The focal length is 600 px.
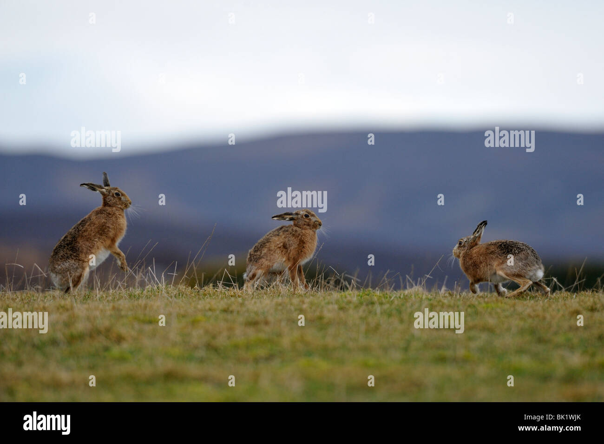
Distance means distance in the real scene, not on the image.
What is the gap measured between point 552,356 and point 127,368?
461 cm

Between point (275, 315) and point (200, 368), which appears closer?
point (200, 368)

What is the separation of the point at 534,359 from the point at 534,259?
494cm

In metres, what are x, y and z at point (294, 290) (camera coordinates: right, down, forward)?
(-0.15, 1.35, 11.74)

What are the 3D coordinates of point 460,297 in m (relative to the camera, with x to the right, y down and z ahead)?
(2.87, 1.36, 10.82)

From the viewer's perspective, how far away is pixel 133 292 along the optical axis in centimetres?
1156

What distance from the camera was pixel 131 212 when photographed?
12977mm

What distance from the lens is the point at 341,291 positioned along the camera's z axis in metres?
11.8

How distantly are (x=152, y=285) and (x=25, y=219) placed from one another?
6621 cm

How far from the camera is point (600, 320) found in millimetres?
8719

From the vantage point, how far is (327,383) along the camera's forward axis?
5.77 meters

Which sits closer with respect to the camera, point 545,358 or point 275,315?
point 545,358

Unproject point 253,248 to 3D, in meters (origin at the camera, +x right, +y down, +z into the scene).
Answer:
(-1.00, 0.54, 12.42)

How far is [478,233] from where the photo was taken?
12086 mm

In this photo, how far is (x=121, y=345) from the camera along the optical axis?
717 cm

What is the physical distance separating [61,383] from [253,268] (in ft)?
21.4

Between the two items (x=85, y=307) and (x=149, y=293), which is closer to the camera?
(x=85, y=307)

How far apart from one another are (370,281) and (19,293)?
7.24 meters

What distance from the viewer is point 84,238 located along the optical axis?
38.5 feet

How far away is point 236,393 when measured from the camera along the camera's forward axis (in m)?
5.47

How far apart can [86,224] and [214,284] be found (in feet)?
9.41
